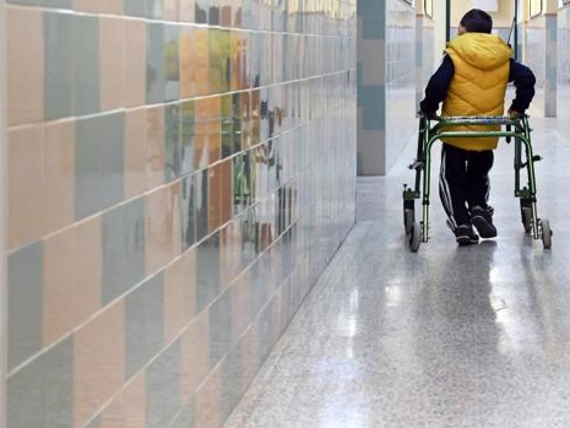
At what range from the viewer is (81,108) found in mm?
2591

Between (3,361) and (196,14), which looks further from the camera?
(196,14)

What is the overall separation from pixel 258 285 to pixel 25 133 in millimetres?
2621

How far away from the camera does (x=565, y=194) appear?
1113 cm

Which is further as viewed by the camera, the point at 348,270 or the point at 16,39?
the point at 348,270

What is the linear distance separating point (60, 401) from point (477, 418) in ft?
6.32

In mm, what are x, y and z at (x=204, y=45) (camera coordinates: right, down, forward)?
(-193, -402, 3772)

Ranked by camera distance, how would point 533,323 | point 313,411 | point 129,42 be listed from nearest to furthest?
point 129,42 → point 313,411 → point 533,323

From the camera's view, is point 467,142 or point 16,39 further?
point 467,142

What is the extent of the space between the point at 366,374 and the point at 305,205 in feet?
5.34

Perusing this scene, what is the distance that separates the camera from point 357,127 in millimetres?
12885

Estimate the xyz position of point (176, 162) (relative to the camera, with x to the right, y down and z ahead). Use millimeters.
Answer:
(-240, -115, 3475)

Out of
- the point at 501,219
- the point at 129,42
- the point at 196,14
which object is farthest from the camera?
the point at 501,219

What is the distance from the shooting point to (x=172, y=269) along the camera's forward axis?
11.3ft

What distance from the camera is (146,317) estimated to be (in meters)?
3.15

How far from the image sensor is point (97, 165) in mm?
2716

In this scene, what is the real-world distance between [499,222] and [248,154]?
4834 millimetres

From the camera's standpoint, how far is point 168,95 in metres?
3.35

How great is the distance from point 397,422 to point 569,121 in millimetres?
13183

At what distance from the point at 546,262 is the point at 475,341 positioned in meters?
2.13

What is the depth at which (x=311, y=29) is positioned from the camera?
6.40 meters

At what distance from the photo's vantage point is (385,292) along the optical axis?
654cm

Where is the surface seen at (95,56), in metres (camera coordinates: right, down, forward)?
(-0.32, -0.27, 2.67)
